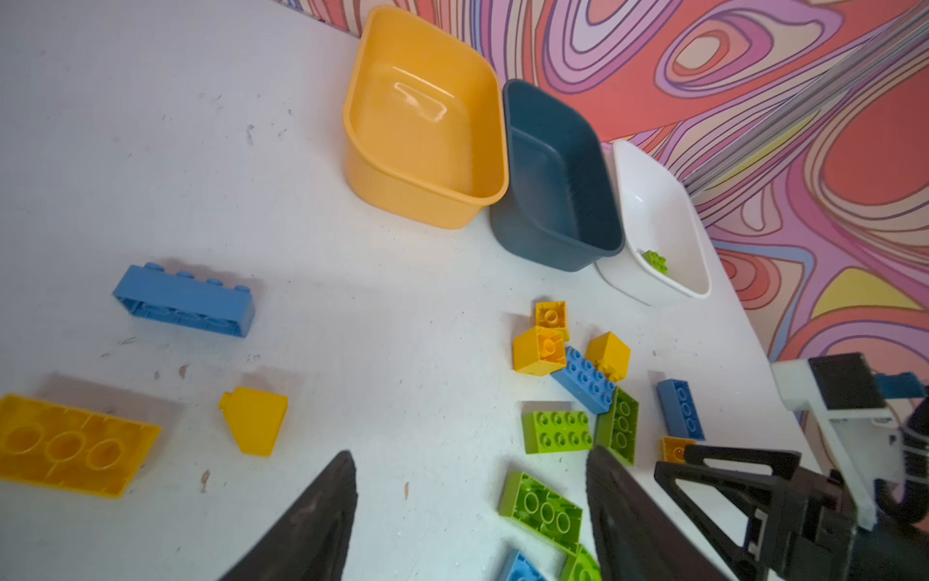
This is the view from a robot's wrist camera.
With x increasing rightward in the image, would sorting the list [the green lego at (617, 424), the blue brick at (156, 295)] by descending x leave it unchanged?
yes

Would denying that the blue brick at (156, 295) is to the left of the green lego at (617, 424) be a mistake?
yes

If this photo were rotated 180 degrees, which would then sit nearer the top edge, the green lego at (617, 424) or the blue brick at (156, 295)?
the green lego

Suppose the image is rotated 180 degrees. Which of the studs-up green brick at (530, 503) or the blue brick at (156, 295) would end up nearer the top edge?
the studs-up green brick

